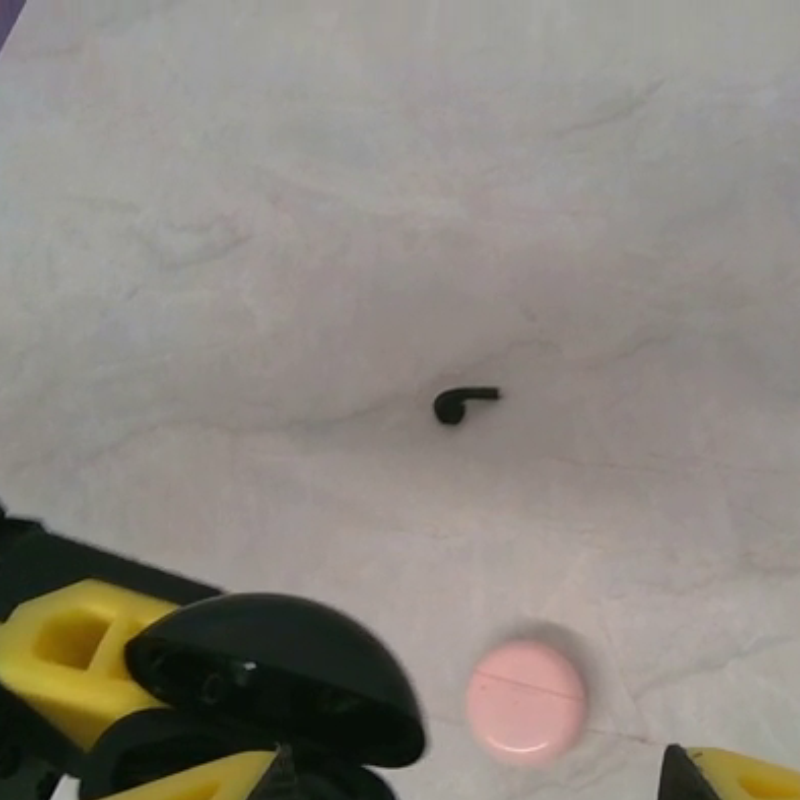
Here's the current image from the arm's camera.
Query: In the real world, how long is the lid seen at (285, 669)? Measure in centimetres.
Result: 4.1
Query: Can you see whether the lid seen at (285, 669) or the black earbud seen at (447, 407) is farther from the camera?
Result: black earbud
